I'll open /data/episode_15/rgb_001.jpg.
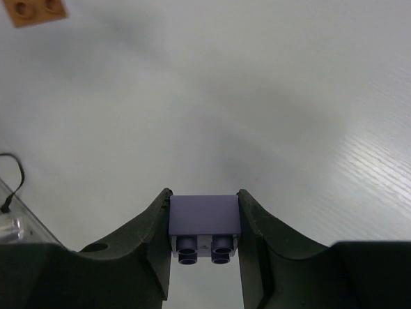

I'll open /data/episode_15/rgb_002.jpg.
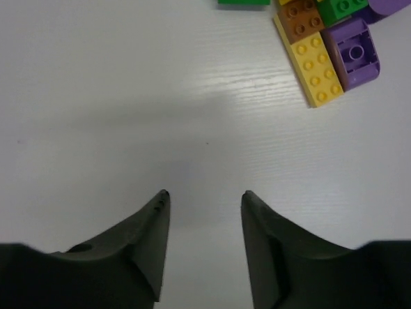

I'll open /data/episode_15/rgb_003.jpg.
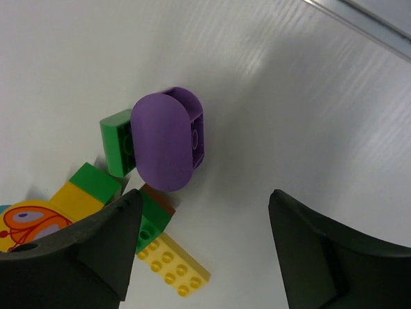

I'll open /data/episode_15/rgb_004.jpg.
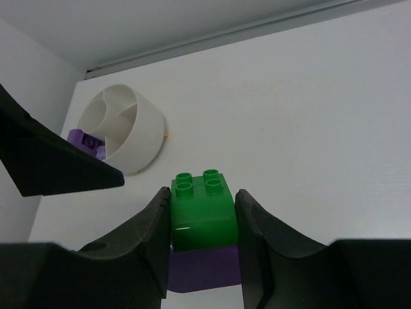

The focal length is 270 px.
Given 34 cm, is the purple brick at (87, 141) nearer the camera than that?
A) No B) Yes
A

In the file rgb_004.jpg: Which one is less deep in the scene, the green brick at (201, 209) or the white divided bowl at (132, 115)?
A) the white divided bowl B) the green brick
B

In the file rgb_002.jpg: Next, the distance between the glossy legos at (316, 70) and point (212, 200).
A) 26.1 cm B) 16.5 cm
B

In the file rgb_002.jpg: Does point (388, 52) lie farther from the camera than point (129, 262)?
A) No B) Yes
B

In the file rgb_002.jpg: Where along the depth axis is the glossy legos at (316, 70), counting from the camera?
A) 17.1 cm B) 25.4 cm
B

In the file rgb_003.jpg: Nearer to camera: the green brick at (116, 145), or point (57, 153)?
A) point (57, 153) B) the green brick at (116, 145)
B

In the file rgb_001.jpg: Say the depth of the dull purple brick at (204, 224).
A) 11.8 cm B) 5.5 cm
A

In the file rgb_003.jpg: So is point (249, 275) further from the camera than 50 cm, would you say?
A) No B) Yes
A

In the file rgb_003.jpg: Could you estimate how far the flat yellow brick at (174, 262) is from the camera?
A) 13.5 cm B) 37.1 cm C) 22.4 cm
C

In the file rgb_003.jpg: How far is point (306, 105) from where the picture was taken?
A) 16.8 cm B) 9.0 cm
A

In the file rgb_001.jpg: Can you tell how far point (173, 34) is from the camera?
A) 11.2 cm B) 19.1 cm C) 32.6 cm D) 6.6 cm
C

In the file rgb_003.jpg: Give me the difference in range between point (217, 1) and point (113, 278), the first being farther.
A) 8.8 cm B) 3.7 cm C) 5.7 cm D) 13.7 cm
C

